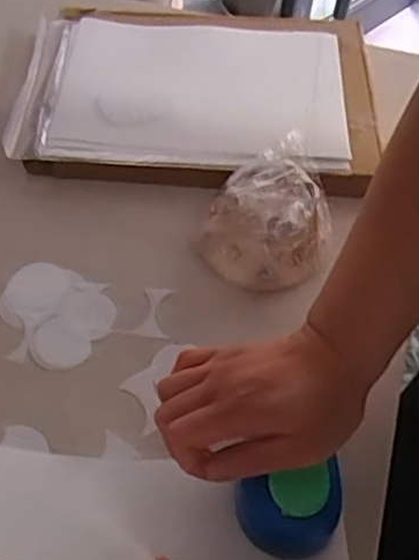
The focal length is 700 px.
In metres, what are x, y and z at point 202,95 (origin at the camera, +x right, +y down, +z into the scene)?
(-0.008, -0.197, 0.742)

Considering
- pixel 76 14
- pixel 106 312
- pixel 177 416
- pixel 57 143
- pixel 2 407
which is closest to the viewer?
pixel 177 416

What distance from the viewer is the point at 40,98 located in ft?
2.289

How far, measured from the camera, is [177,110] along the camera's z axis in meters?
0.721

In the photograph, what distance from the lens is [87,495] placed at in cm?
48.4

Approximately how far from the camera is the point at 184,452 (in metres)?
0.431

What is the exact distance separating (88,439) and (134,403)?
44 millimetres

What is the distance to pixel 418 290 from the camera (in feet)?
1.442

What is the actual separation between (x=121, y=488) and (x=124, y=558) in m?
0.055

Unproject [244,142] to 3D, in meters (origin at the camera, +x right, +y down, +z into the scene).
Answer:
(0.032, -0.133, 0.679)

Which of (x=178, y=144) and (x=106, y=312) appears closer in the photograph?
(x=106, y=312)

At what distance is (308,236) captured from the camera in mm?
599

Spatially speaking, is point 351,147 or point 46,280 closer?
point 46,280

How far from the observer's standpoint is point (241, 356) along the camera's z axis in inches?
18.15

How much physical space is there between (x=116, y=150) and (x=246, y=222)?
159 millimetres

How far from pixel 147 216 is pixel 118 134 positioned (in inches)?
3.62

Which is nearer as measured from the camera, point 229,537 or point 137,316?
point 229,537

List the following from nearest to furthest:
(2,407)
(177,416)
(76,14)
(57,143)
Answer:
(177,416) → (2,407) → (57,143) → (76,14)

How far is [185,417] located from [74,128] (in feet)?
1.170

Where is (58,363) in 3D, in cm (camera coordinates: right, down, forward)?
(-12.3, 6.7, 56.1)

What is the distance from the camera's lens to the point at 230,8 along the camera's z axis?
1.955 metres

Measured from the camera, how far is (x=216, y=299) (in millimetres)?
606

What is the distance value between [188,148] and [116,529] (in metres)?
0.360
